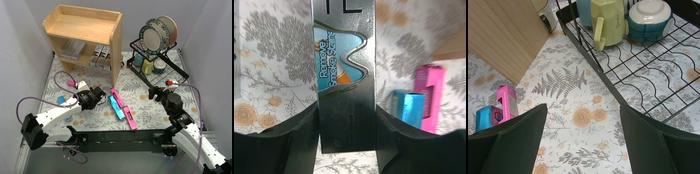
> Please give distance of the yellow mug located at [607, 21] from the pink carton located at [507, 101]. A rough figure will do. Say it as you would aloud.
thirty centimetres
> Can you tell how far the teal carton located at [488, 117] is from the camera? A rough figure will do. Say it as you would aloud.
thirty-three centimetres
> Is the spot at [591, 136] more distant from the camera than 40 centimetres?
nope
> Work out how far the pink carton located at [507, 101] is from the camera's viewpoint. A rough figure will do. Say it as you would aloud.
thirty-five centimetres
> is the yellow mug located at [607, 21] behind the spot at [653, 122] depth-wise
yep
> How far off is the bowl located at [649, 20] from the teal carton located at [488, 117]? A rough figure will do. Say it as you would aloud.
forty-three centimetres
> between the spot at [574, 71] and the spot at [570, 125] which is further from camera
the spot at [574, 71]
> Where along the depth axis is the spot at [554, 51], counting from the camera? A rough figure will do. Say it as you would aloud.
forty-five centimetres
